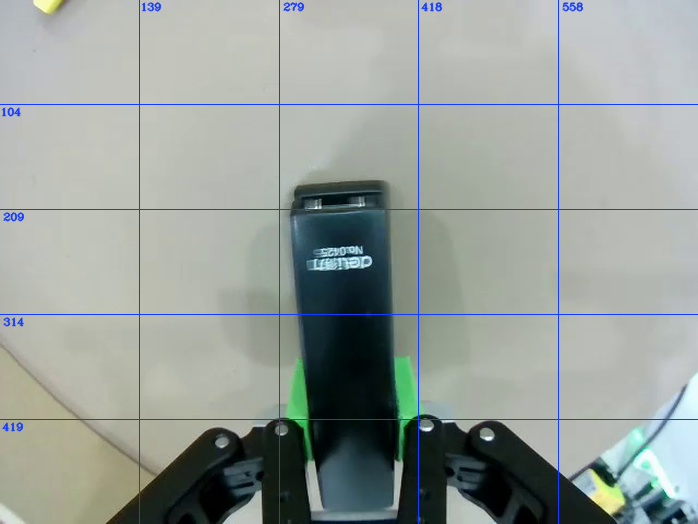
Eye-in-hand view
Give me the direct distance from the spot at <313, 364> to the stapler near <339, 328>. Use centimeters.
1.3 cm
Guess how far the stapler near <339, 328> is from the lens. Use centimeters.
10.6 cm
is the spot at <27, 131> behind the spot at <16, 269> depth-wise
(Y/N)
N
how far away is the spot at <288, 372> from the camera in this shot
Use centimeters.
17.0 cm
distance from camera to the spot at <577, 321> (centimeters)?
15.7 cm
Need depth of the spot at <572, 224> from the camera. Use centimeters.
14.0 cm
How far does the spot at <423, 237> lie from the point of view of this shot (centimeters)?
14.4 cm
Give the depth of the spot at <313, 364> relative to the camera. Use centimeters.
10.8 cm
